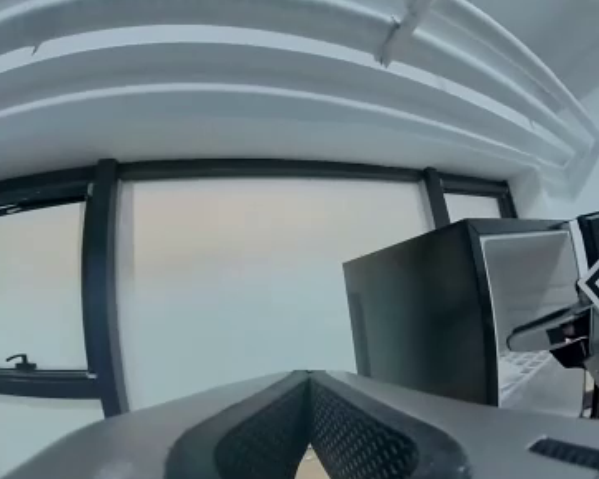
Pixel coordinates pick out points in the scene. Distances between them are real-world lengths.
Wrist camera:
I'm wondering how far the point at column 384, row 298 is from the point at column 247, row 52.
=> 36.6 in.
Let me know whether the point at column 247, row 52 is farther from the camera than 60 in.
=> No.
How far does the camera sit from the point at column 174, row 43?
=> 27.0 in.
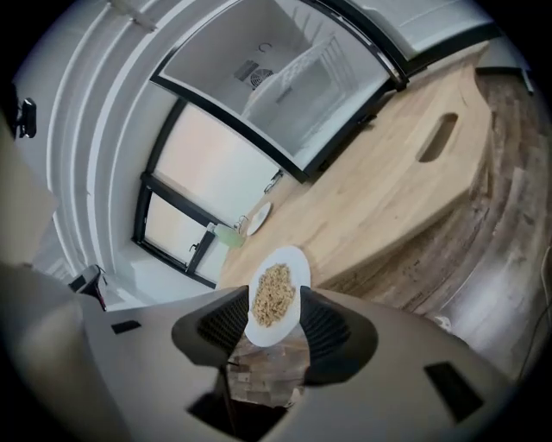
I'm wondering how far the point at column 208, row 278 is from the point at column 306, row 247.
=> 69.7 in.
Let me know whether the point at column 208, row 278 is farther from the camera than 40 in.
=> Yes.
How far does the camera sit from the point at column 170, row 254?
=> 52.6 in.
